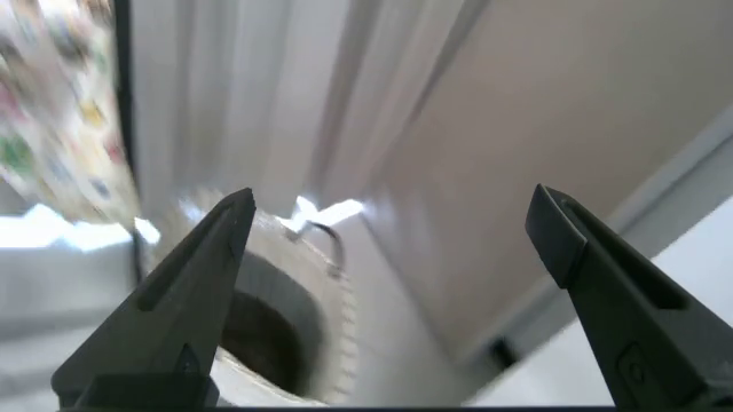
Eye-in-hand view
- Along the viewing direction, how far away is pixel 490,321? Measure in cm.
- 115.7 cm
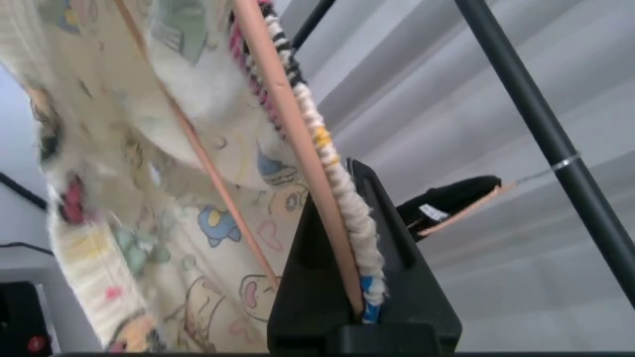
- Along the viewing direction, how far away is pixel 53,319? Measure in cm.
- 70.1 cm
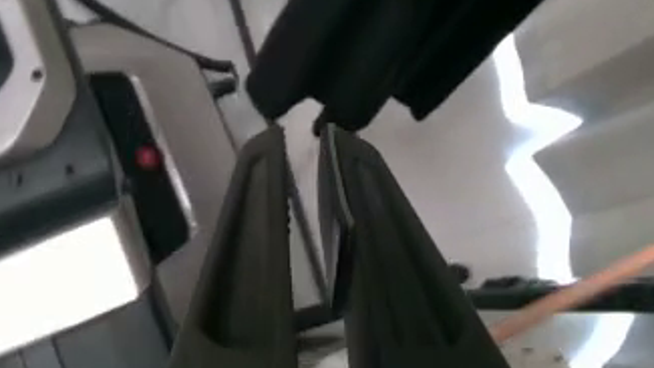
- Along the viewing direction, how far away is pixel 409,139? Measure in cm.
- 127.2 cm
